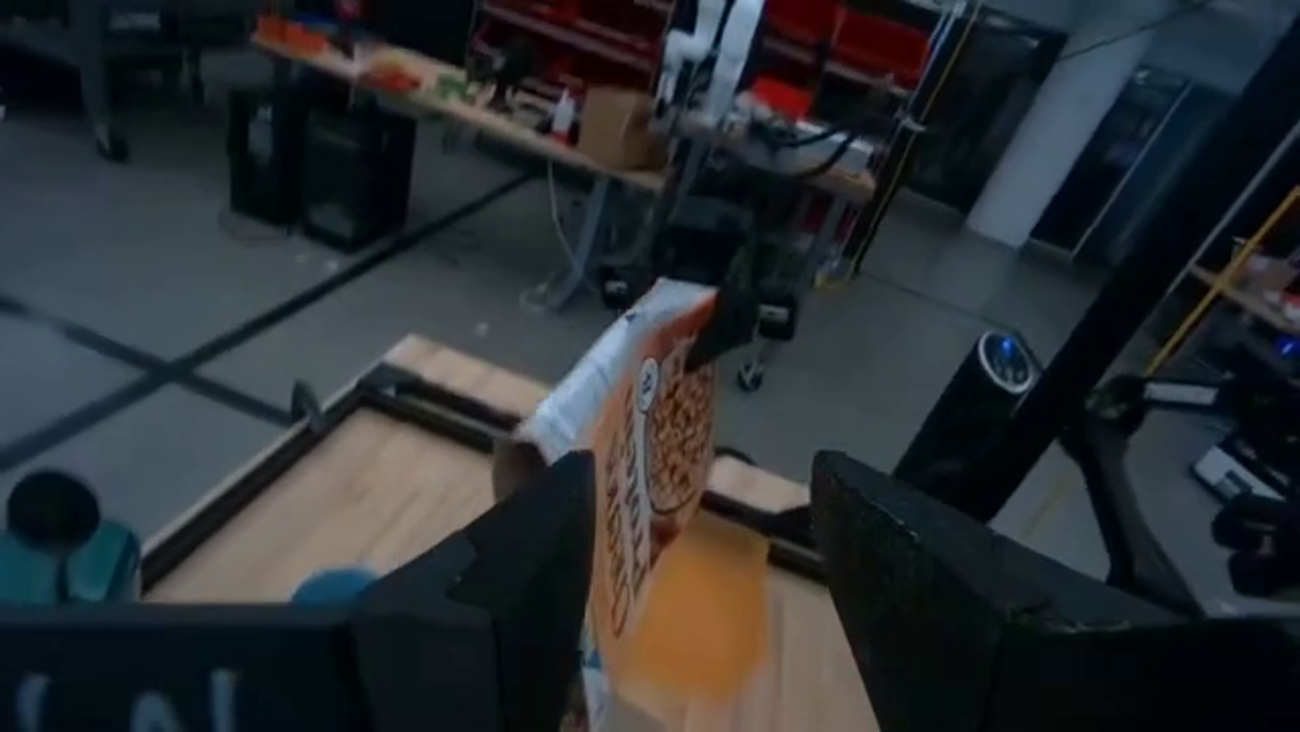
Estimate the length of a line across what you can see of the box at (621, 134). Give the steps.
True size ≈ 31.3 cm
Opposite edges: (621, 90), (621, 169)
Apparent size = 169 - 90 = 79 px
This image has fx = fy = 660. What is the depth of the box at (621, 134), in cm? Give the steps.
Depth = focal length * true size / apparent size = 660 * 31.3 / 79 = 261.5 cm
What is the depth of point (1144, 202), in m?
5.302
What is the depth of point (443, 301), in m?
2.903
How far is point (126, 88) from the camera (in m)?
3.735
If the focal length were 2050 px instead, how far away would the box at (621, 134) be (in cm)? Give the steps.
Depth = focal length * true size / apparent size = 2050 * 31.3 / 79 = 812.2 cm
